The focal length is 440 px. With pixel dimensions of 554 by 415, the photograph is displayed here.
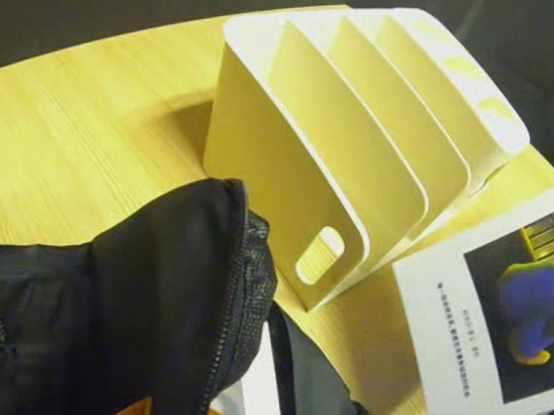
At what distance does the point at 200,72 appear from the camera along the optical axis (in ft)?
1.92

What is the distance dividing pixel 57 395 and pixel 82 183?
25.5 cm

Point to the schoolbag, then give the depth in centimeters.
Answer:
(6, 355), 25.8 centimeters

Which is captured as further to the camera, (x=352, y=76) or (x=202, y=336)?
(x=352, y=76)

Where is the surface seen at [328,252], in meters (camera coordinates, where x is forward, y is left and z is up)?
(0.433, -0.053, -0.050)

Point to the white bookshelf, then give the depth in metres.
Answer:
(356, 139), 0.369 metres

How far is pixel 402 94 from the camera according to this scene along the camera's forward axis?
0.39 meters

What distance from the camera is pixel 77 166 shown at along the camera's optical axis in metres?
0.43

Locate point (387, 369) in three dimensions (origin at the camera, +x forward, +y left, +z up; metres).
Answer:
(0.403, -0.121, -0.180)

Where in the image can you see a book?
(551, 295)

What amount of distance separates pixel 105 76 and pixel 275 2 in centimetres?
36.9

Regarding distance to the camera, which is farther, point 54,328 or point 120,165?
point 120,165

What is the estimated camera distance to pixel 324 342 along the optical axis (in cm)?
39.9

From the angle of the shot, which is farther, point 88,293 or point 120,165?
point 120,165

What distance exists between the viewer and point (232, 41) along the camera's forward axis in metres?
0.36

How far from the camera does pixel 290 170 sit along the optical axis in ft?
1.12

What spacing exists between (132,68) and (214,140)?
22.6 cm

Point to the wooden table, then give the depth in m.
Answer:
[33, 125], 0.447 m

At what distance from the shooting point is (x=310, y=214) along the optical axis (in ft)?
1.14

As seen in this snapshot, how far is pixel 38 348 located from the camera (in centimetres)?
27.4

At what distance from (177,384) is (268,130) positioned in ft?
0.88
